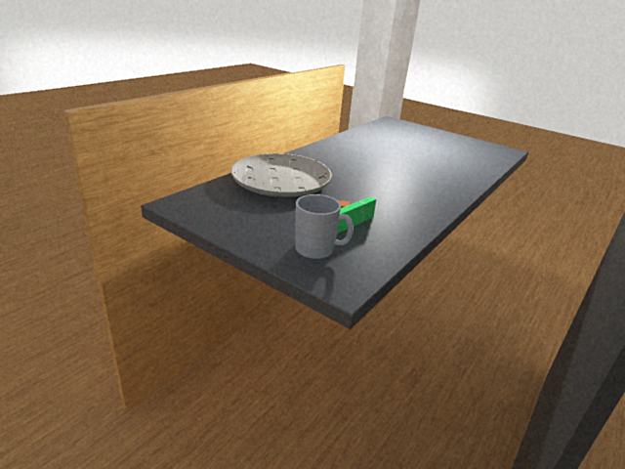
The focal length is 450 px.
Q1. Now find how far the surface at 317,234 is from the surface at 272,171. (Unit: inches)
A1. 15.6

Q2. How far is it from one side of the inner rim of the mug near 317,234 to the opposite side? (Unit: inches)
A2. 2.8

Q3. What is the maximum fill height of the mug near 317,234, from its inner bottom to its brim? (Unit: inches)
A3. 3.3

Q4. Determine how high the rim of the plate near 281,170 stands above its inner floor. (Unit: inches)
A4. 0.9

